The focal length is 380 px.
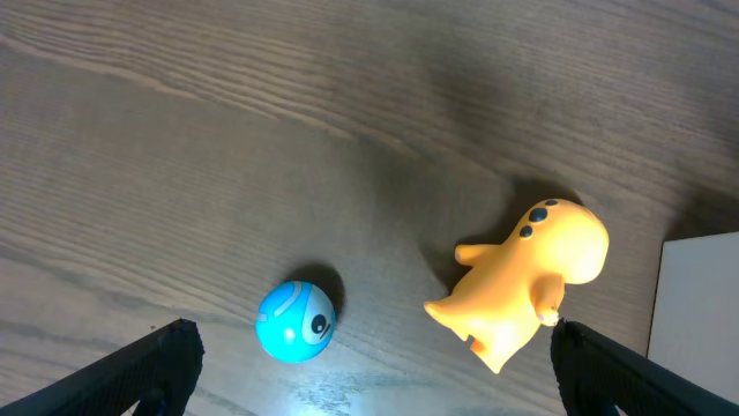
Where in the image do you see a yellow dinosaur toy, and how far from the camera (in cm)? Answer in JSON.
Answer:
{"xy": [525, 277], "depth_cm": 25.8}

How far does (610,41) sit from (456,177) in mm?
204

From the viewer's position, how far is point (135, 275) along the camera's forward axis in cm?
33.0

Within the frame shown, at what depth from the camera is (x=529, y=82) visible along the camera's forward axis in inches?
13.84

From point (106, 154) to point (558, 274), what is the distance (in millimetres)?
404

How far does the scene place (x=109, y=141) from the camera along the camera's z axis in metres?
0.356

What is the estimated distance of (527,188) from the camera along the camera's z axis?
0.332 metres

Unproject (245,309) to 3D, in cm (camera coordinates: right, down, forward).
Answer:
(-10.9, 8.6, 32.1)

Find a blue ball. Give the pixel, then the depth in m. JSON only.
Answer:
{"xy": [296, 320], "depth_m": 0.261}

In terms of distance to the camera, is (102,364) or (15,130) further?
(15,130)

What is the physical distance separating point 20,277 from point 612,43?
23.21 inches

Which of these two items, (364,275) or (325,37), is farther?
(325,37)

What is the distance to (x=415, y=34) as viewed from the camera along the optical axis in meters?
0.366

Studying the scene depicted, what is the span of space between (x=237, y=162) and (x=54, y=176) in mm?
176

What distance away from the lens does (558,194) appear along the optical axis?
330 mm

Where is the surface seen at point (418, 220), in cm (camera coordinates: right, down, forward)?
(4.1, 1.0, 33.0)

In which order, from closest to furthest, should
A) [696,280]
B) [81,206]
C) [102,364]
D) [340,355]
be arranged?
[102,364], [696,280], [340,355], [81,206]

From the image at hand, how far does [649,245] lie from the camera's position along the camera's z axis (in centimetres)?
31.9

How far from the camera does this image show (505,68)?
1.165 ft
